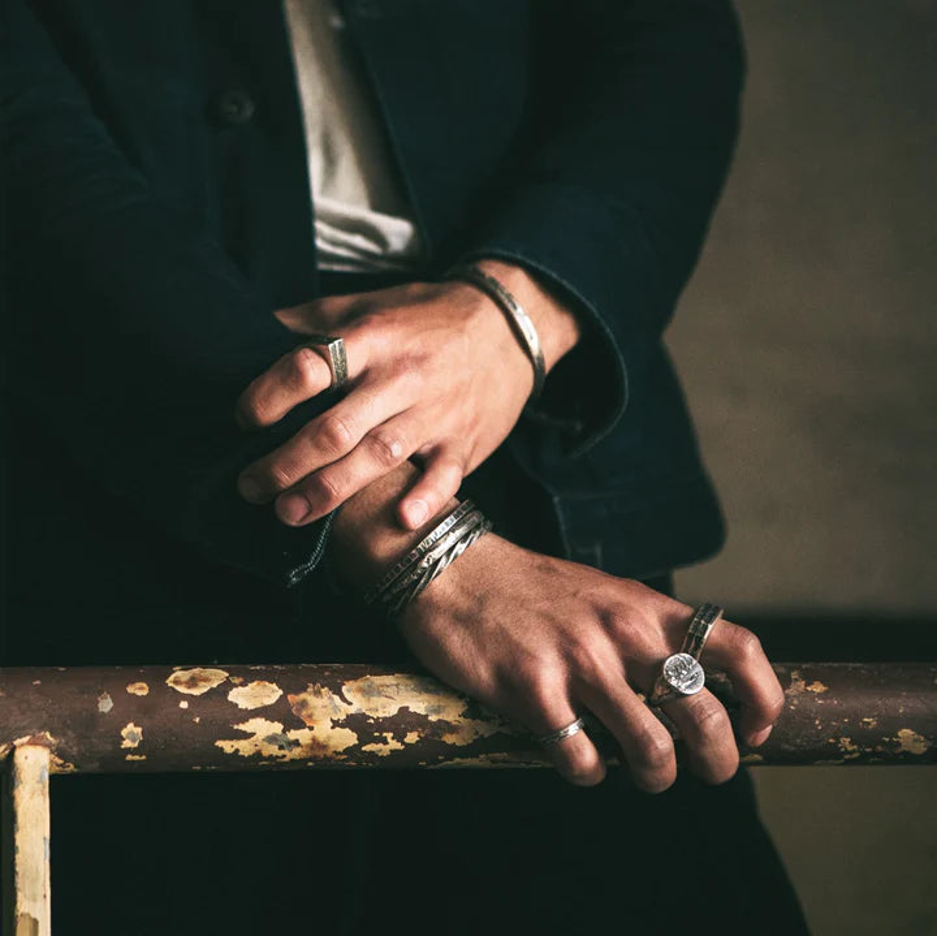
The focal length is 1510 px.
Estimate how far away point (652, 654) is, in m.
0.617
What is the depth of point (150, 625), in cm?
75.3
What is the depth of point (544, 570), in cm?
65.6
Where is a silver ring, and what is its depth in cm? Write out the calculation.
Pixel: (700, 629)
Opposite edges: (689, 652), (713, 604)
Span in pixels = sqrt((713 - 689)**2 + (652 - 604)**2) = 54 px
Actual span ~ 2.2 cm
Depth = focal length * actual span / span in pixels = 1510 * 2.2 / 54 = 61.5 cm
